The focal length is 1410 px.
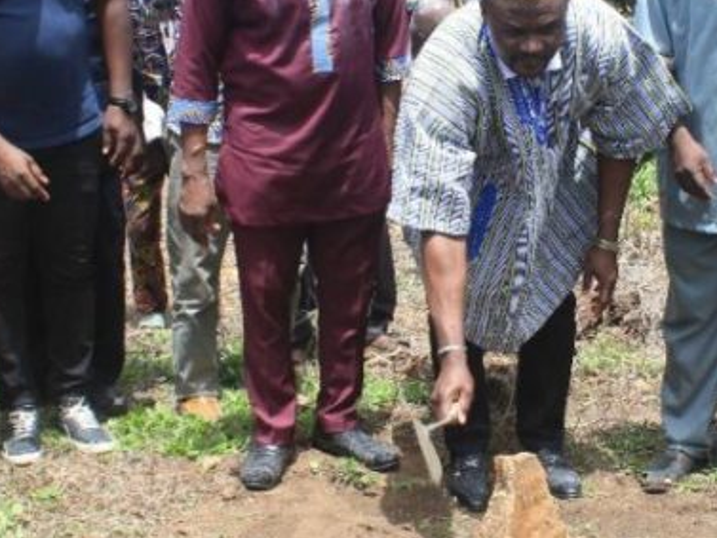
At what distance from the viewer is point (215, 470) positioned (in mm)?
4753

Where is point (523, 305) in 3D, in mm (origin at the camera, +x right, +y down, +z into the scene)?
(493, 108, 4267)

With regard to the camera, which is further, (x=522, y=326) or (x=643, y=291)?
(x=643, y=291)

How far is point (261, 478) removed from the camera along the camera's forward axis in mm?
4583

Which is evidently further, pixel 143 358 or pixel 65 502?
pixel 143 358

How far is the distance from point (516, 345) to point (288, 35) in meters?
1.17

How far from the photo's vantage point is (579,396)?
5.41 metres

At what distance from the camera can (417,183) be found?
388 centimetres

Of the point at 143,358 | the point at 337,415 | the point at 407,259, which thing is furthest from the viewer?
the point at 407,259

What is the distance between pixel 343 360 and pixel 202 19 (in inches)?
48.1

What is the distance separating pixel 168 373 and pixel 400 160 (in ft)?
7.02

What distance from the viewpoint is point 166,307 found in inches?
257

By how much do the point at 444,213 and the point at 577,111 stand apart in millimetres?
575

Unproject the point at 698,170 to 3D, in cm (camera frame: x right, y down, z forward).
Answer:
(99, -29, 418)

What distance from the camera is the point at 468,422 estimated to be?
4.52m

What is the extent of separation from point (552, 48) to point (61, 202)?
5.89ft

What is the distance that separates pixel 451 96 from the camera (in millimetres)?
3903

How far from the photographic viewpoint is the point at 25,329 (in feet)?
16.1

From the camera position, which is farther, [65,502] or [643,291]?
[643,291]

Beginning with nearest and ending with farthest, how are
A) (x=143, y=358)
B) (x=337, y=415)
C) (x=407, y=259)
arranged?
(x=337, y=415)
(x=143, y=358)
(x=407, y=259)

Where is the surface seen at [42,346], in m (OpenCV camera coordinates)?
(-1.15, 0.28, 5.08)

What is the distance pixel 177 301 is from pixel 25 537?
122cm

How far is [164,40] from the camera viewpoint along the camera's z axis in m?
5.23
